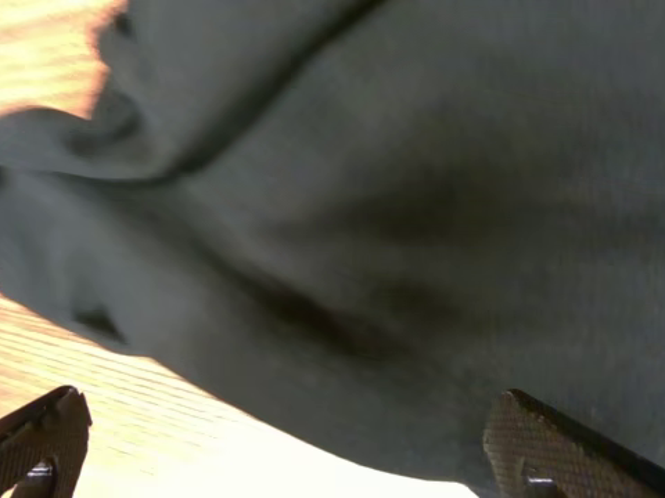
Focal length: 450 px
- To get my fingers lined up with the black fabric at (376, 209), which way and how far do I move sideways? [centimeters]
= right: 3.2
- Approach-axis distance from fingertips to the black fabric, please. [centimeters]
= 8.3
